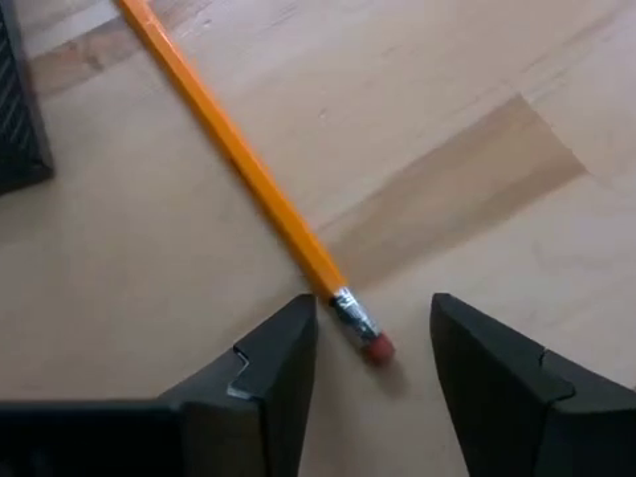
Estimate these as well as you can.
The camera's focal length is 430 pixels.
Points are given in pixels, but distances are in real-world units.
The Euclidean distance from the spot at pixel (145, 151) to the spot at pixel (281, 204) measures 0.042 m.
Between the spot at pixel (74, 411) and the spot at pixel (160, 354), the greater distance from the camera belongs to the spot at pixel (160, 354).
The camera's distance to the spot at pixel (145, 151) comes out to 0.123 m.
